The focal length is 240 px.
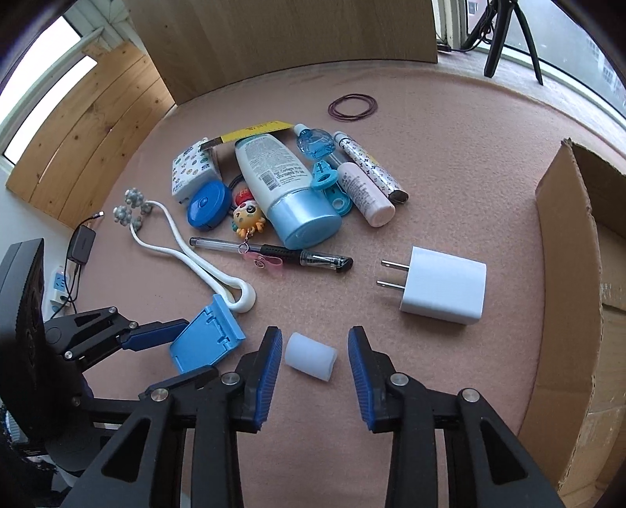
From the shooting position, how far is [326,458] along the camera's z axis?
11.7cm

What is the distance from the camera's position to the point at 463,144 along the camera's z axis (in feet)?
0.528

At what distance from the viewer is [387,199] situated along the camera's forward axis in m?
0.146

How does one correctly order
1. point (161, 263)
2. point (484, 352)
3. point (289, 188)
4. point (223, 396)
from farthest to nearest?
point (161, 263), point (289, 188), point (484, 352), point (223, 396)

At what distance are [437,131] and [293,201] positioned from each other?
0.500 feet

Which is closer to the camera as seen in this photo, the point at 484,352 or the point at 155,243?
the point at 484,352

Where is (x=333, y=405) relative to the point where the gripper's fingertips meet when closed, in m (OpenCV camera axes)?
(0.010, 0.044, 0.000)

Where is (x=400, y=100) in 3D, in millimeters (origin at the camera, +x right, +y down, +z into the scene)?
(93, -183, 199)

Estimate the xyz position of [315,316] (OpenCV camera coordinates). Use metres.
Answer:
(0.001, 0.029, 0.151)

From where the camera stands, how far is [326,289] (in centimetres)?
15.5

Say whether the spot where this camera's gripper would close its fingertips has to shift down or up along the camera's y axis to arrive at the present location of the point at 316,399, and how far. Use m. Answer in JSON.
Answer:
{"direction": "down", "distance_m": 0.042}

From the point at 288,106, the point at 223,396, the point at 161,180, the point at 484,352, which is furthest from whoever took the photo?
the point at 161,180

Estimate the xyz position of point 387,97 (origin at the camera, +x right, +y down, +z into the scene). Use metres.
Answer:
(0.081, -0.190, 0.205)

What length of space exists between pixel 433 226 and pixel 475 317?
0.070 meters

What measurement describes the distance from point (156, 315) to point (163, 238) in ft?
0.283

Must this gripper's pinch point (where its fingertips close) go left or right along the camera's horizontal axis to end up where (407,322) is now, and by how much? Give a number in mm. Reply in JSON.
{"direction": "right", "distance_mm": 55}

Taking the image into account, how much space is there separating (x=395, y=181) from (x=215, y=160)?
0.185 m

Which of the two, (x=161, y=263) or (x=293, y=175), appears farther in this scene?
(x=161, y=263)

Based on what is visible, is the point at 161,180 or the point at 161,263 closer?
the point at 161,263

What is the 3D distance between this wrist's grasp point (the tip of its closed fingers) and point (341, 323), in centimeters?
2.3

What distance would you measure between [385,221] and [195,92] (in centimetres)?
51.6

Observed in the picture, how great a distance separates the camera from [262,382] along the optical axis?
0.257 ft

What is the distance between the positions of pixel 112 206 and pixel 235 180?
31.5 centimetres

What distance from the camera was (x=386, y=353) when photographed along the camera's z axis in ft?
0.431

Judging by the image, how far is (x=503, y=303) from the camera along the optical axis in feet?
0.384

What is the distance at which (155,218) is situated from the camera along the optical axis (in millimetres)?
245

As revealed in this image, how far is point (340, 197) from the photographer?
0.172m
